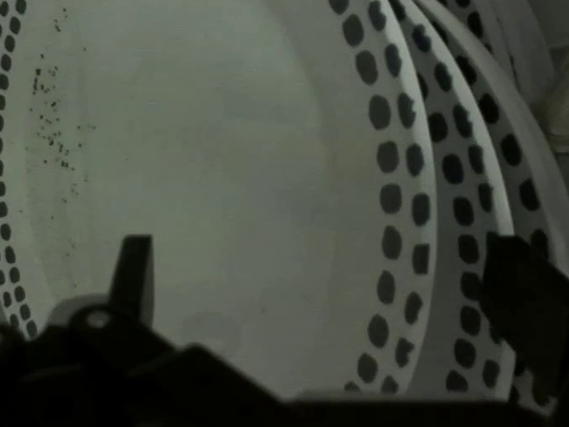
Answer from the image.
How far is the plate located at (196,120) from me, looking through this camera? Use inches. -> The depth is 9in.
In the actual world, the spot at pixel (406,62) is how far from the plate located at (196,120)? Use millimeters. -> It comes to 87mm.
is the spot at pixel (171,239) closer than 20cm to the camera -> No
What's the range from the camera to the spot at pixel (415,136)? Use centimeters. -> Approximately 17cm.
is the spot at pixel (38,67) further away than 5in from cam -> Yes
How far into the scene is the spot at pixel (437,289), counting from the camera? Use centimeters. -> The camera is 19cm from the spot at pixel (437,289).
